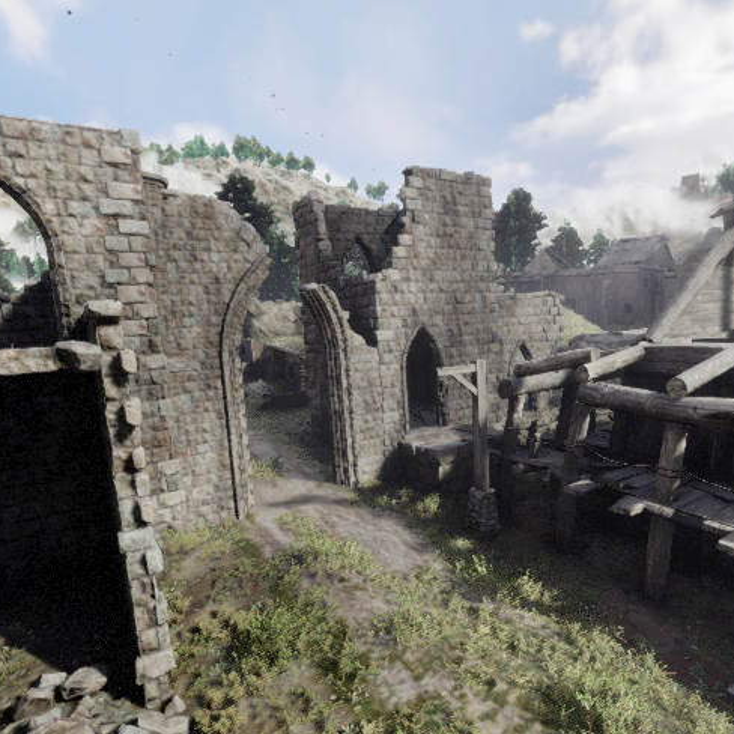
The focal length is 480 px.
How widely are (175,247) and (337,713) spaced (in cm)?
1154

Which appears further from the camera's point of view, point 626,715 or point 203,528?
point 203,528

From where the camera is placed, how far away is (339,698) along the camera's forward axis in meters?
7.87

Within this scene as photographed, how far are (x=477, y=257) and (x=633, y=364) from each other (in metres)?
8.41

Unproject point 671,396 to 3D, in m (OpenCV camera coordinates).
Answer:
(6.22, 0.61, 9.74)

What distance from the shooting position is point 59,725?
22.1 ft

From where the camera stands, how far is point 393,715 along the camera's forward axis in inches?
294

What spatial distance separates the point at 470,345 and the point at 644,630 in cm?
1175

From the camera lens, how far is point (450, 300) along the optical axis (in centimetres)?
1864

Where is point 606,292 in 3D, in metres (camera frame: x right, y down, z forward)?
(24.93, -7.66, 50.02)

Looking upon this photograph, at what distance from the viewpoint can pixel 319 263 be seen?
1998cm

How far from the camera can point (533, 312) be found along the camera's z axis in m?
23.0

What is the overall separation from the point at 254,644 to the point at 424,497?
6966 mm

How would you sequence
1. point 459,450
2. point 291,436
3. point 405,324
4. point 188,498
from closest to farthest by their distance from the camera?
point 188,498 < point 459,450 < point 405,324 < point 291,436

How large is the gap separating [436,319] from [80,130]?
12.1 meters

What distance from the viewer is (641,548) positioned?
480 inches

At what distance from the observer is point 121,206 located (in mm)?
12146

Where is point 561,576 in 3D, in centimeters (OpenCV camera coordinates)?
(460, 496, 1113)

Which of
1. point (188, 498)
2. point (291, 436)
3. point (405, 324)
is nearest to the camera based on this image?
point (188, 498)

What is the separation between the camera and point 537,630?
9.18 m

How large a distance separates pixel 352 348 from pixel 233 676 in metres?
10.3

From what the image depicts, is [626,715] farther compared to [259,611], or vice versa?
[259,611]

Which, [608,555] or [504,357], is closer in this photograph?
[608,555]
